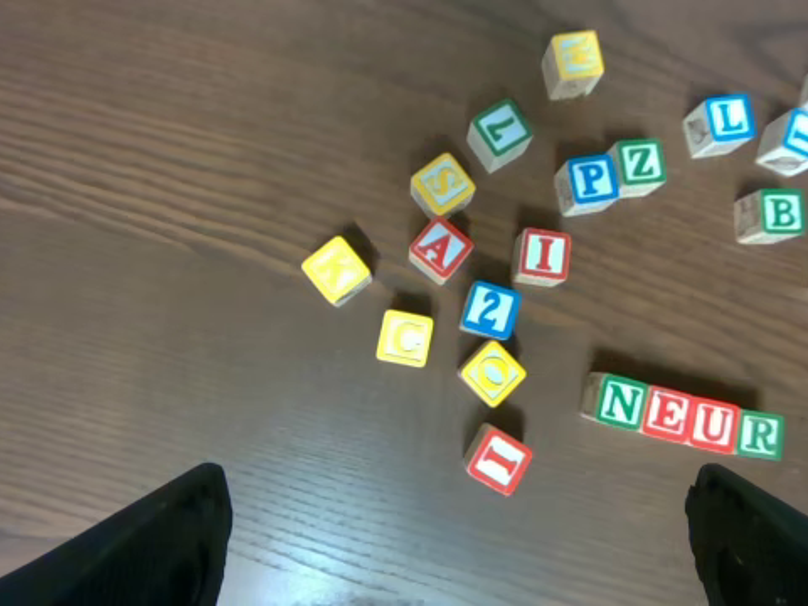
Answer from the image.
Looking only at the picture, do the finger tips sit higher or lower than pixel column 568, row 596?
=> higher
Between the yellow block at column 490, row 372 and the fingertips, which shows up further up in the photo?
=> the yellow block at column 490, row 372
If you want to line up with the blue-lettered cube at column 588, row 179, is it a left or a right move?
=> right
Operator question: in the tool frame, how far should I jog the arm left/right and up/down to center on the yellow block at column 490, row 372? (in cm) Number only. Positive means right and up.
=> [2.2, -10.9]
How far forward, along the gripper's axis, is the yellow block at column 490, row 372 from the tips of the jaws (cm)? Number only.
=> 20.5
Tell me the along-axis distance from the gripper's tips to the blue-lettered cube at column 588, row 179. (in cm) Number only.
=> 27.4
